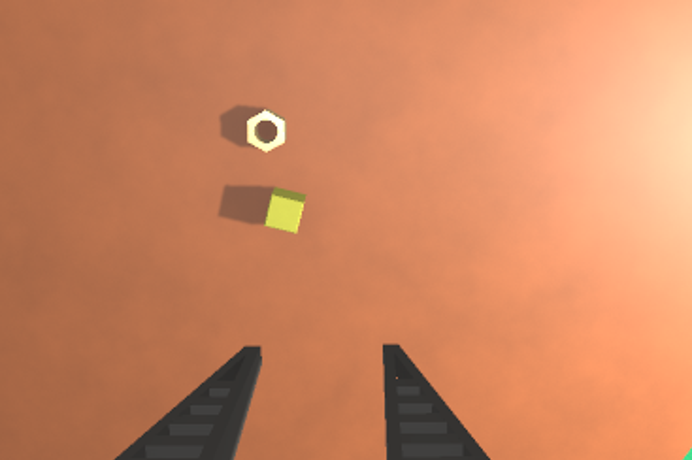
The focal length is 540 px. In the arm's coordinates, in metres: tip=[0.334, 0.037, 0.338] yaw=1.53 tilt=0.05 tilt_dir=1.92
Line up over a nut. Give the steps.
Nut: pixel (263, 142)
Where the gripper would land: (335, 173)
Gap right in the image ≈ -0.050 m
Gap up in the image ≈ 0.027 m
Image right, in the arm's axes = (cos(yaw), sin(yaw)) = (cos(1.53), sin(1.53)) = (0.041, 0.999)
Image up, in the arm's axes = (-sin(yaw), cos(yaw)) = (-0.999, 0.041)
Move = gap right × image right + gap up × image up = -0.050 × (0.041, 0.999) + 0.027 × (-0.999, 0.041) = (-0.029, -0.049) m
Target = tip + move = (0.334, 0.037) + (-0.029, -0.049) = (0.305, -0.012) m
Length of the move = √((-0.029)² + (-0.049)²) = 0.057 m
Lined up before moving (within 0.02 m)? 0.057 ≥ 0.02, so no
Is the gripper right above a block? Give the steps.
Block: pixel (285, 210)
Where the gripper would land: (335, 173)
Gap right in the image ≈ -0.035 m
Gap up in the image ≈ -0.020 m
Image right, in the arm's axes = (cos(yaw), sin(yaw)) = (cos(1.53), sin(1.53)) = (0.041, 0.999)
Image up, in the arm's axes = (-sin(yaw), cos(yaw)) = (-0.999, 0.041)
Move = gap right × image right + gap up × image up = -0.035 × (0.041, 0.999) + (-0.020) × (-0.999, 0.041) = (0.019, -0.036) m
Target = tip + move = (0.334, 0.037) + (0.019, -0.036) = (0.353, 0.001) m
Length of the move = √(0.019² + (-0.036)²) = 0.041 m
Lined up (within 0.02 m)? 0.041 ≥ 0.02, so no
